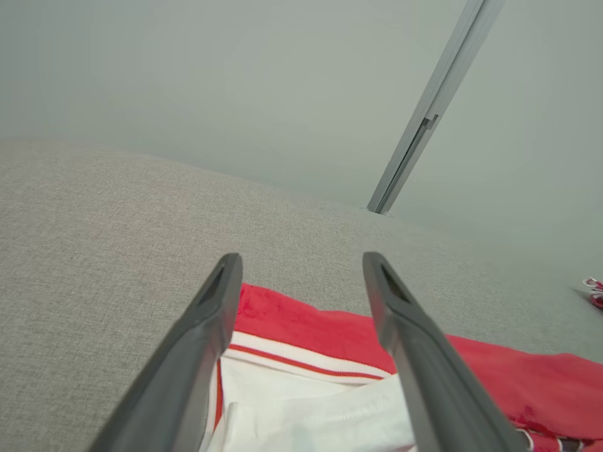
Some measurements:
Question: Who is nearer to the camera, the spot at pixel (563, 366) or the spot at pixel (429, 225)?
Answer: spot at pixel (563, 366)

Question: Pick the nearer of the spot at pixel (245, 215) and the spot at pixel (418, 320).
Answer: spot at pixel (418, 320)

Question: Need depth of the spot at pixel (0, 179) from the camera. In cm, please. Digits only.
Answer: 29.8

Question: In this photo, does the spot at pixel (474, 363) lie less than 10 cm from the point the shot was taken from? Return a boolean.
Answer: false

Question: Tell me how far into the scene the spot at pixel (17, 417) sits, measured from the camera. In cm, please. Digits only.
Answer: 14.7

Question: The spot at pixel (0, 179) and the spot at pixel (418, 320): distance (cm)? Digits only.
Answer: 39.8

